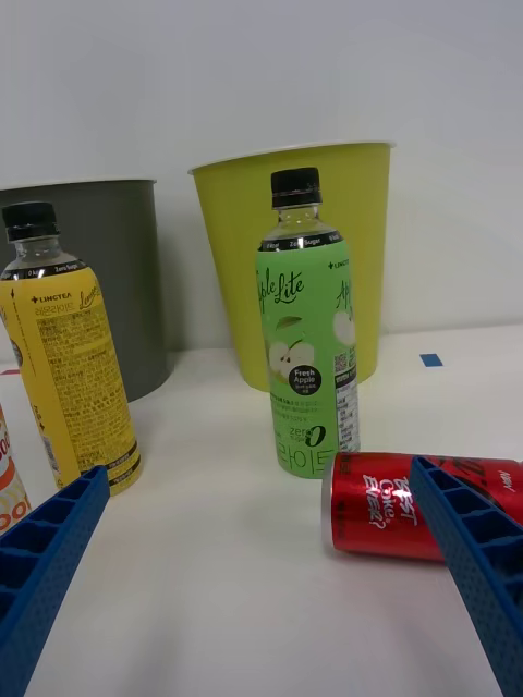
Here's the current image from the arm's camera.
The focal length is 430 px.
Prompt: I'm wondering how far the yellow bottle at column 71, row 355 is from the light green bin at column 242, row 251. (in centimetres) Format: JSON
Response: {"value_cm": 19}

Prompt: Which is more close to camera, the light green bin at column 242, row 251 or the red can at column 403, row 506? Format: JSON
Response: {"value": "red can"}

Prompt: Now determine: the green bottle at column 307, row 343 or the gray bin at column 119, row 282, which is farther from the camera? Format: JSON
Response: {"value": "gray bin"}

Prompt: i need the depth for the yellow bottle at column 71, row 355
(in centimetres) Format: JSON
Response: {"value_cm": 28}

